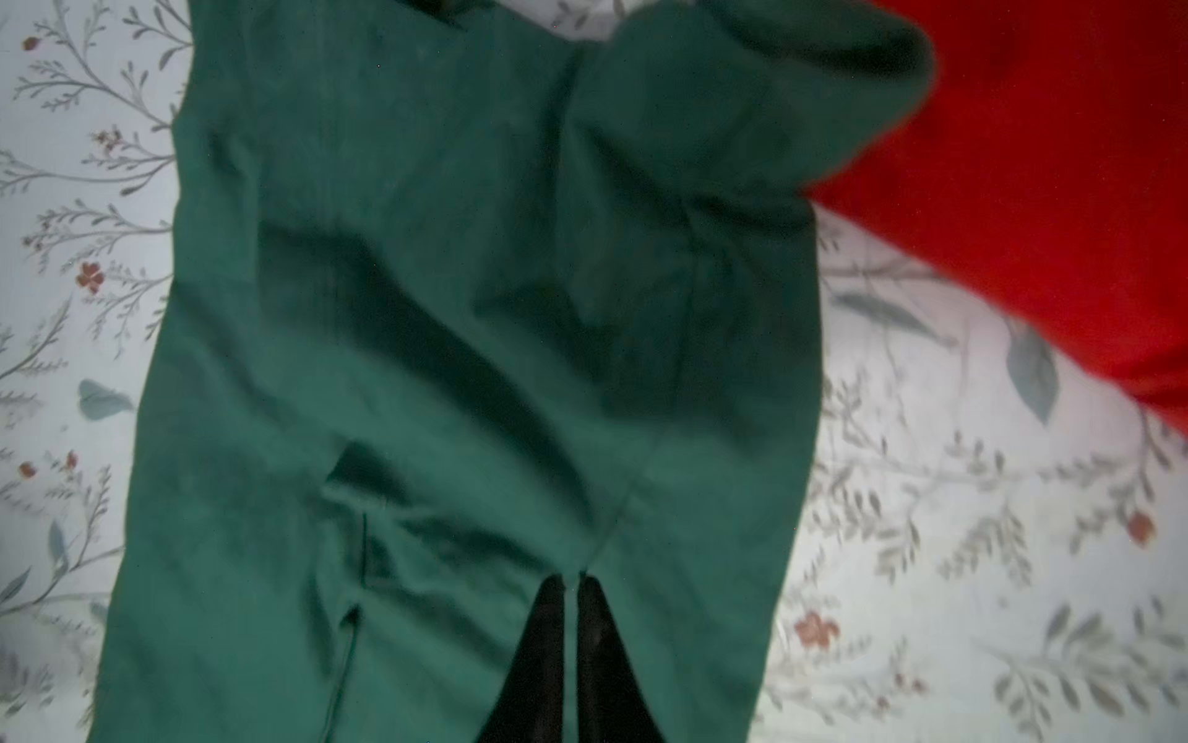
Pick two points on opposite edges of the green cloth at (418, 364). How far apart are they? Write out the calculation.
Physical size ~ 26.3 cm
Endpoints: (163, 329), (817, 419)
Size in the image = sqrt((817 - 163)**2 + (419 - 329)**2) = 660 px
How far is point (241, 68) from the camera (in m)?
0.16
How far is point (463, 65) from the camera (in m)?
0.14
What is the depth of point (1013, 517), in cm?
14.3
